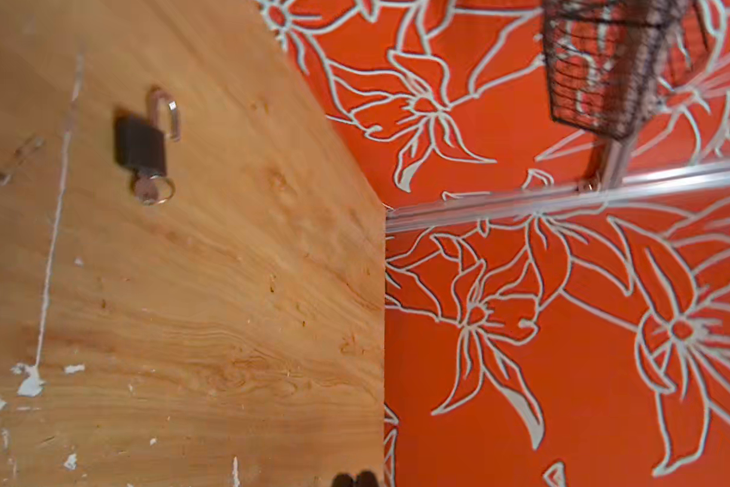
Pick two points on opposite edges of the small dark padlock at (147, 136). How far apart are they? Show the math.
Real span ≈ 7.1 cm
Edges: (147, 96), (147, 204)
Apparent span = 204 − 96 = 108 px
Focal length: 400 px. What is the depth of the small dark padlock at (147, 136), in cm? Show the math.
Depth = focal length × real span / apparent span = 400 × 7.1 / 108 = 26.3 cm
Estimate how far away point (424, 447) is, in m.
0.698
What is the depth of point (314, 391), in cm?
44.8
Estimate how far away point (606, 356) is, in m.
0.635
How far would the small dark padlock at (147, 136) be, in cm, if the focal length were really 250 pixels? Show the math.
Depth = focal length × real span / apparent span = 250 × 7.1 / 108 = 16.4 cm
